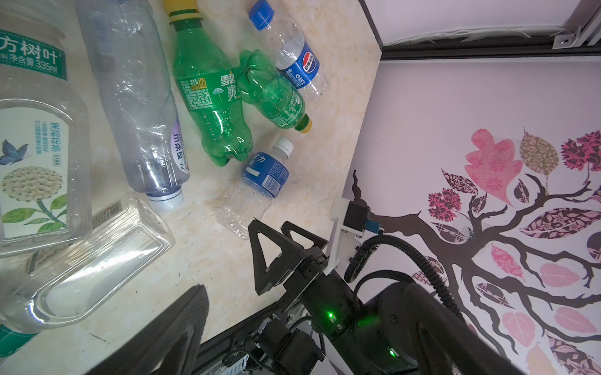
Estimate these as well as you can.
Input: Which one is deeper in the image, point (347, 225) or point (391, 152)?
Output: point (391, 152)
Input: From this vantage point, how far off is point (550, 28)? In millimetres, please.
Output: 470 millimetres
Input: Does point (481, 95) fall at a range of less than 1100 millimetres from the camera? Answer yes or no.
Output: yes
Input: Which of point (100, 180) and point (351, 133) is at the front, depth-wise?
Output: point (100, 180)
